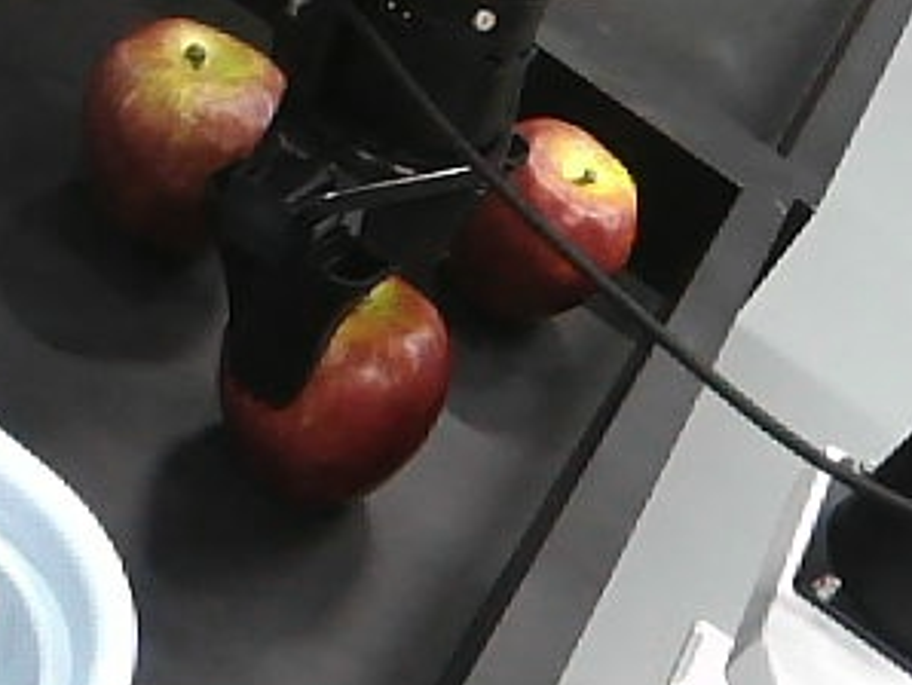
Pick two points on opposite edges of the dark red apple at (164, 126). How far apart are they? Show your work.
Real size ~ 7.6 cm
Edges: (117, 222), (214, 28)
Size in the image = sqrt((214 - 117)**2 + (222 - 28)**2) = 217 px
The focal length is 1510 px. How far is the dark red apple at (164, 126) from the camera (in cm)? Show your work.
Distance from the camera = focal length * real size / size in the image = 1510 * 7.6 / 217 = 52.9 cm
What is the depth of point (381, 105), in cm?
42.1
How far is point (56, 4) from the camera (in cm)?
63.7
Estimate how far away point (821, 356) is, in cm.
217.4
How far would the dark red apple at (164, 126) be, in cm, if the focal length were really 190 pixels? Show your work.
Distance from the camera = focal length * real size / size in the image = 190 * 7.6 / 217 = 6.7 cm
